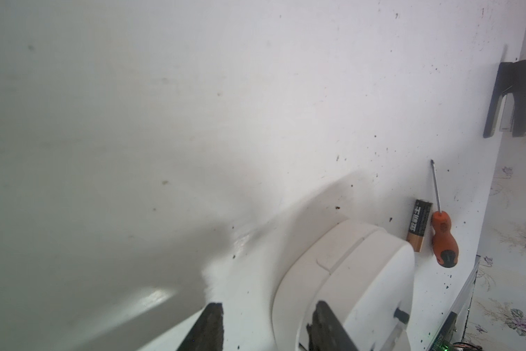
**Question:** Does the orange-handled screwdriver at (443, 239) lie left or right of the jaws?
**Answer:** Right

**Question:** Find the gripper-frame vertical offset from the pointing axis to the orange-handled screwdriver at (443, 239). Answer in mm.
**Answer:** 102 mm down

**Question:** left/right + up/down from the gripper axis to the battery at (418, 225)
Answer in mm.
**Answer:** 148 mm right; 54 mm down

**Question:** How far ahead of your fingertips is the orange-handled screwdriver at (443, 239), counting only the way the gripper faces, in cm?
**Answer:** 16.3 cm

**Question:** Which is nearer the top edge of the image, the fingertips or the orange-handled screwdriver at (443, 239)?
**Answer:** The orange-handled screwdriver at (443, 239)

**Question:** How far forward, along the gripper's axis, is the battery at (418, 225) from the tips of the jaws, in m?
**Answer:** 0.126 m

